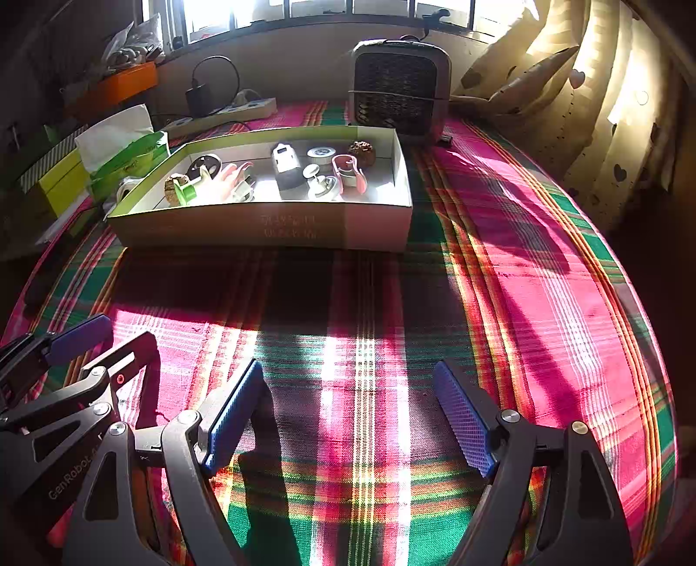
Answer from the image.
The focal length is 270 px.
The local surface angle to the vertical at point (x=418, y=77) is 3°.
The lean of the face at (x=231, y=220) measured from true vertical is 0°.
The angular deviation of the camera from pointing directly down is 40°.
